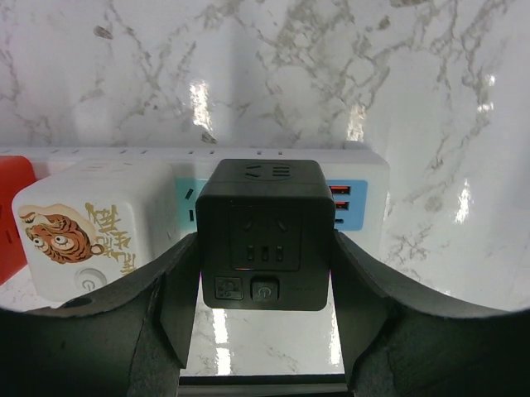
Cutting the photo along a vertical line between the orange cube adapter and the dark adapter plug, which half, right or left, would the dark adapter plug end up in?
Right
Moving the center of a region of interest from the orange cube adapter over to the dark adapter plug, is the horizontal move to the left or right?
Right
